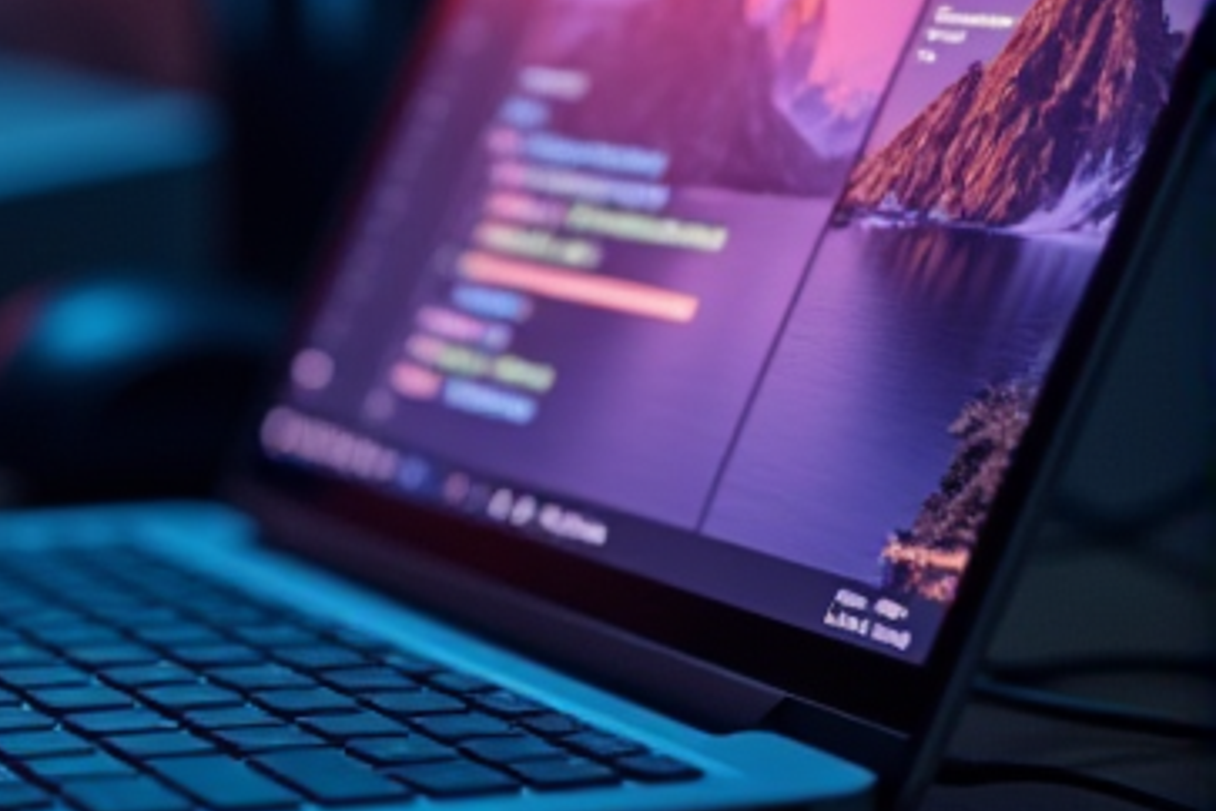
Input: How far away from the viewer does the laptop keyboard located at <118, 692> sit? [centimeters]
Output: 86.9
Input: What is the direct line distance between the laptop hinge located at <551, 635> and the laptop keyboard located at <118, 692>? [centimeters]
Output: 8.1
